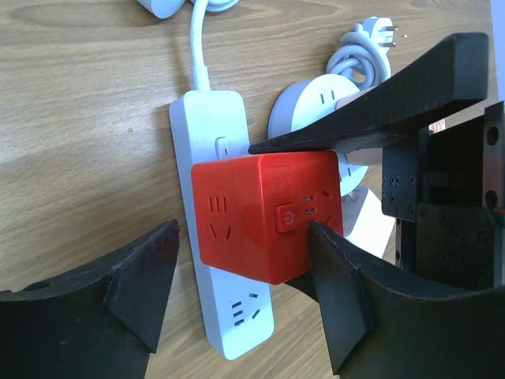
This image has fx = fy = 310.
A robot reported the round white adapter at (312,106) as the more distant object compared with the red cube socket at (236,193). Was that report accurate?

yes

After releasing the white power strip at (209,118), which way in the camera image should the wrist move to get to the round white adapter at (312,106), left or right?

right

If this photo were flipped top to bottom, would the white power strip at (209,118) appear to the left or right of the round white adapter at (312,106)?

left

If you slide a sheet of paper down over the printed photo from its top edge, which of the red cube socket at (236,193) or the white power strip at (209,118) gets hidden first?

the white power strip

